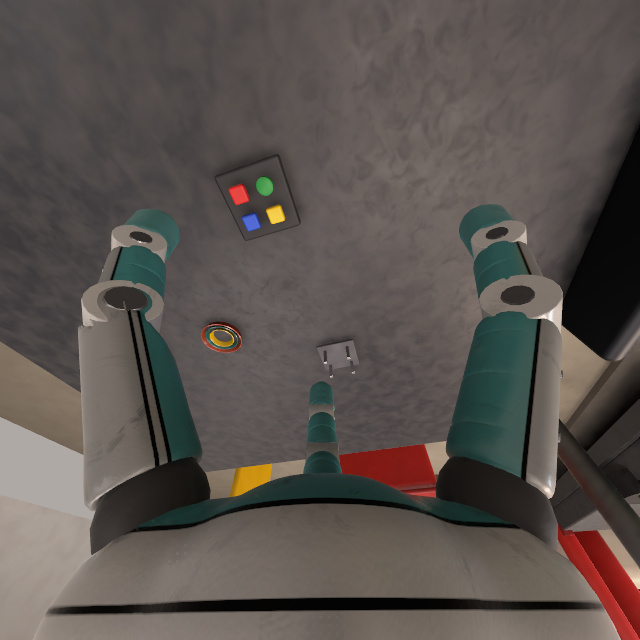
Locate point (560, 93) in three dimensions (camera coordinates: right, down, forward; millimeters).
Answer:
(338, -319, 341)

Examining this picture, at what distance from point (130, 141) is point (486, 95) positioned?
1.725 ft

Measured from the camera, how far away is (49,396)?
8.085 ft

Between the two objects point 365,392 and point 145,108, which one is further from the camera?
point 365,392

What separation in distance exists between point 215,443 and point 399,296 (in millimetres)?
963

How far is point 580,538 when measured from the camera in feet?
12.214

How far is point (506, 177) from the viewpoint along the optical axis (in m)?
0.407

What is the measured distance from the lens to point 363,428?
0.952 m

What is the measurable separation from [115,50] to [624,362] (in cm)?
349.9

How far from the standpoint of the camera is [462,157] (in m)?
0.388

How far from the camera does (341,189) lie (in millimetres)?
415

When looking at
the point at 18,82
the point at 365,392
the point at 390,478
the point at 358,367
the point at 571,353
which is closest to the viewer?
the point at 18,82

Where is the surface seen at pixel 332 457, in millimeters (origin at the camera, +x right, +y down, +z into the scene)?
(6, 70, 123)

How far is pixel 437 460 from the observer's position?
3.629 meters

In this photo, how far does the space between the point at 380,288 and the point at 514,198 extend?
0.277 m

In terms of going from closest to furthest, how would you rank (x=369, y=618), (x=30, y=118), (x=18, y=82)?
(x=369, y=618)
(x=18, y=82)
(x=30, y=118)

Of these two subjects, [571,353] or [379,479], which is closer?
[379,479]

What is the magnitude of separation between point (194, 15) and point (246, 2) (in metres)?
0.065

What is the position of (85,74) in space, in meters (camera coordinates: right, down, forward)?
(-0.313, -0.327, 0.323)

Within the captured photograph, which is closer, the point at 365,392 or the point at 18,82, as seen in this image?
the point at 18,82

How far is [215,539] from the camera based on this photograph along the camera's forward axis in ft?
0.090

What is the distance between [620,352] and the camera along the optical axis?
18.98 inches

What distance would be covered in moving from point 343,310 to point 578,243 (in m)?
0.485
